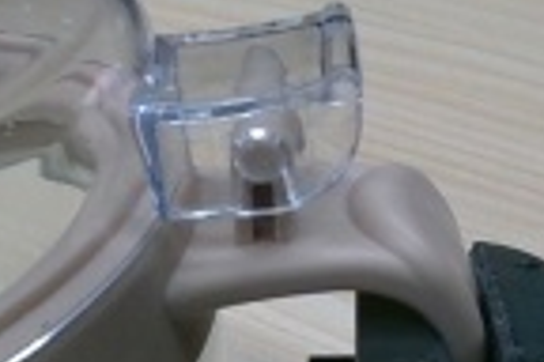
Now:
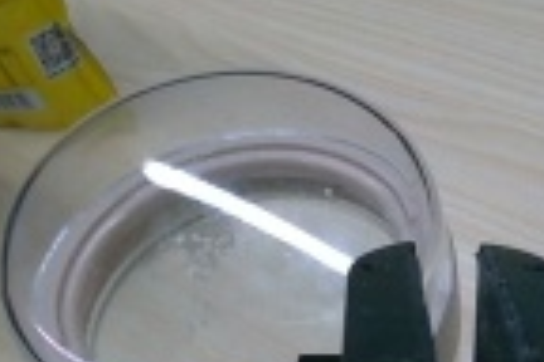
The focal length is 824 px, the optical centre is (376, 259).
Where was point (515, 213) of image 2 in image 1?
hidden
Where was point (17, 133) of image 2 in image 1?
out of view
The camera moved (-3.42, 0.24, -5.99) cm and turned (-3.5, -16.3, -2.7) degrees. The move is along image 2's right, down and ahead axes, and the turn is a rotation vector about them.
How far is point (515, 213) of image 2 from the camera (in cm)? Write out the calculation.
In image 1: hidden, so can't triangulate
Depth by eye: about 28.0 cm
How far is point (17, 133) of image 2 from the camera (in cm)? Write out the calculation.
In image 1: out of view, so can't triangulate
Depth by eye: about 33.8 cm
